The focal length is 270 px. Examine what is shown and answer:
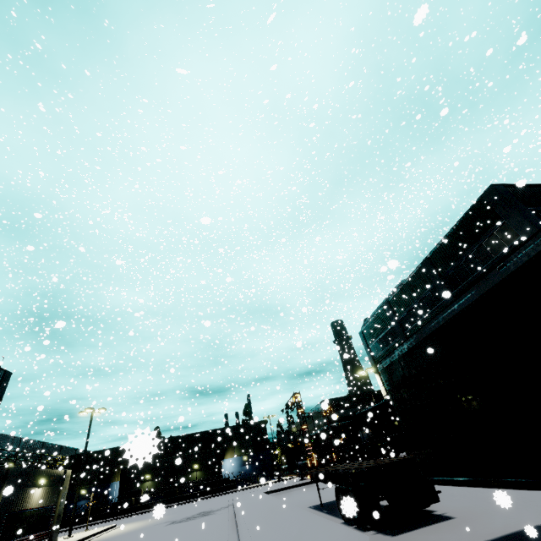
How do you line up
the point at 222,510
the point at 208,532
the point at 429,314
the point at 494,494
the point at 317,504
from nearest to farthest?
the point at 494,494
the point at 208,532
the point at 317,504
the point at 222,510
the point at 429,314

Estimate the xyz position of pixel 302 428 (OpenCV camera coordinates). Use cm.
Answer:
(393, 1967, 3356)

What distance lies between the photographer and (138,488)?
45.6 meters

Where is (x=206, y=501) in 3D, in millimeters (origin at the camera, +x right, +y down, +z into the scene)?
(-8368, 30315, 35469)

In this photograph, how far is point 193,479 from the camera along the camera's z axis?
155ft

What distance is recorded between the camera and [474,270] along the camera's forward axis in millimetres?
21234

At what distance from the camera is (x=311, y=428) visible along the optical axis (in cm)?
6425

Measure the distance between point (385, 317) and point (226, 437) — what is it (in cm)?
4624

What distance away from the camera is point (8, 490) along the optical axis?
238 inches

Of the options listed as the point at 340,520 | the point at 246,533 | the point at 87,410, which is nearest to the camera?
the point at 246,533

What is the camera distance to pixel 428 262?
25250 millimetres

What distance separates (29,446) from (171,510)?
41220mm

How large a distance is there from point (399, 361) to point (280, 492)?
98.8 feet

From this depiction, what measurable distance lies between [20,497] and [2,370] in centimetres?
1513

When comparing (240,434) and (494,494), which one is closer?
(494,494)

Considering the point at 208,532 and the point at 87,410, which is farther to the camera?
the point at 87,410

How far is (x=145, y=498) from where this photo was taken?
790cm

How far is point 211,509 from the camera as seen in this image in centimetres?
2403

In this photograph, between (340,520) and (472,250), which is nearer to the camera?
(340,520)

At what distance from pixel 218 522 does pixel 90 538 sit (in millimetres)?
14604

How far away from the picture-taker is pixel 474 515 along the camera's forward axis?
7875 millimetres

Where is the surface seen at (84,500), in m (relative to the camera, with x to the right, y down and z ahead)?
(-34.30, 42.39, 49.78)

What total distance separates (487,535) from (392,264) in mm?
7021
